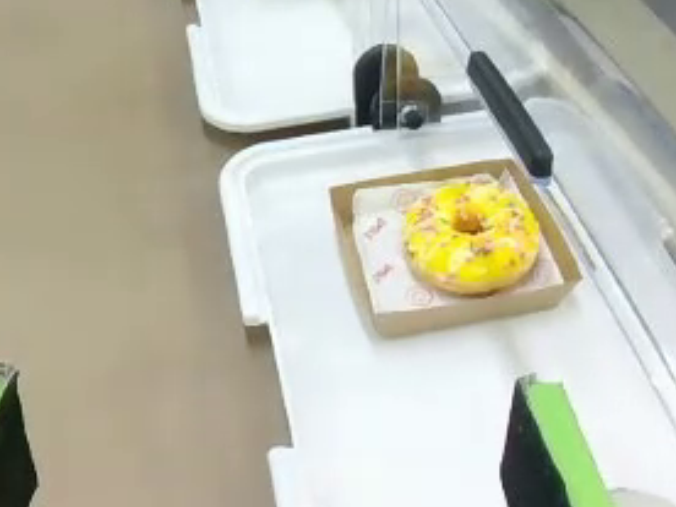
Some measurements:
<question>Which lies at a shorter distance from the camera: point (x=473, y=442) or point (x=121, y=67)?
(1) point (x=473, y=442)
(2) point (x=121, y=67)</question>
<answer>1</answer>
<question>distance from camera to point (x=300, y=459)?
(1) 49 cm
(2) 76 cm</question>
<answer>1</answer>
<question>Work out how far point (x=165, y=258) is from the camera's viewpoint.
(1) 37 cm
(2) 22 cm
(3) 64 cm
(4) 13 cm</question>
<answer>3</answer>
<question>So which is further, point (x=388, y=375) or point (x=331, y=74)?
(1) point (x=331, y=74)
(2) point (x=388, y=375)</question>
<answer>1</answer>
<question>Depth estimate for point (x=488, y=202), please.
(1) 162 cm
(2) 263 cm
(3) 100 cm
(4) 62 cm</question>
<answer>4</answer>
